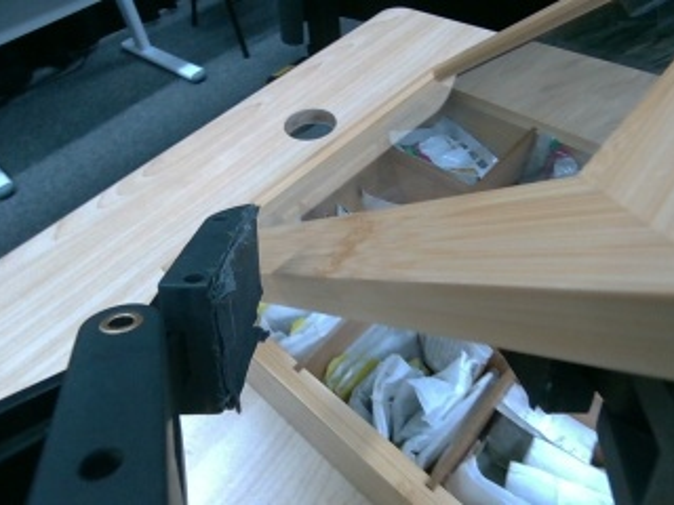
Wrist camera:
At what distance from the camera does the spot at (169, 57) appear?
181.6 cm
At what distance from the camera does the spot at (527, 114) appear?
28.4 cm
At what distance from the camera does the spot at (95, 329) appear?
7.2 cm
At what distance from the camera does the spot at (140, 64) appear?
187.7 cm
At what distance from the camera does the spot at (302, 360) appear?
20.2 cm
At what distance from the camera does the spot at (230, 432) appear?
25.6 cm
